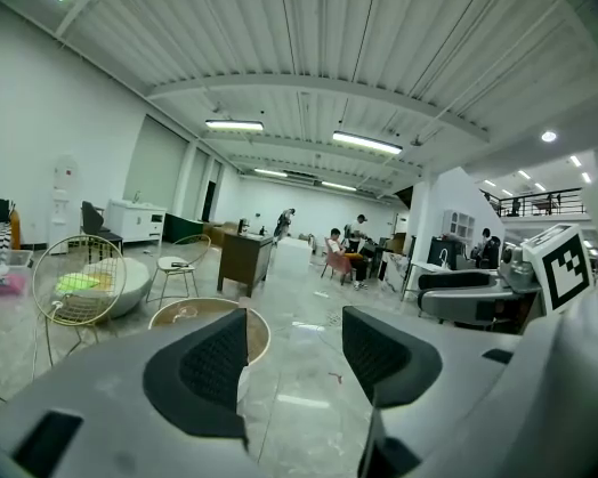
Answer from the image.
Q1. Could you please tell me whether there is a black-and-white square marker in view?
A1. Yes, there is a black-and-white square marker on the right side of the photo.

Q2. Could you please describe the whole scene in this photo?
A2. The photo shows a large, white-walled indoor space with a shiny tiled floor, furnished with wire-frame chairs, desks and cabinets. A few people are in the background, some standing and at least one seated. Dark-padded gripper fingers fill the foreground, and another similar gripper with a black-and-white square marker is on the right.

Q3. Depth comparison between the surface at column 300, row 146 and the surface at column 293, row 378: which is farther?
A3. The surface at column 300, row 146 is the farther one.

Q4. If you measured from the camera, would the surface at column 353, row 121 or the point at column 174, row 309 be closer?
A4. The nearer one is the point at column 174, row 309.

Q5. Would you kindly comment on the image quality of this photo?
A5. The image has strong wide-angle distortion and looks somewhat soft, with a slight greenish tint.

